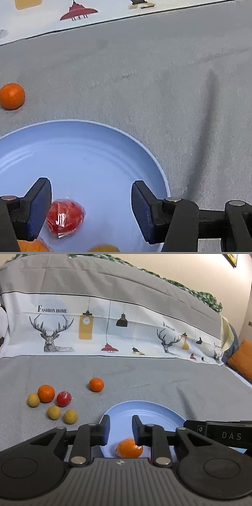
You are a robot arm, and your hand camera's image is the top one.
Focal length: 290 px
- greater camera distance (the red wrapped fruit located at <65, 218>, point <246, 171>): Point <246, 171>.
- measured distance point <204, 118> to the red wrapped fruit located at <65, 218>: 7.6 inches.
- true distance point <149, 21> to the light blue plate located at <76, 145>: 13.3 inches.
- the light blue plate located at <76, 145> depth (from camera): 11.4 inches.
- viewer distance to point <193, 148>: 11.4 inches.
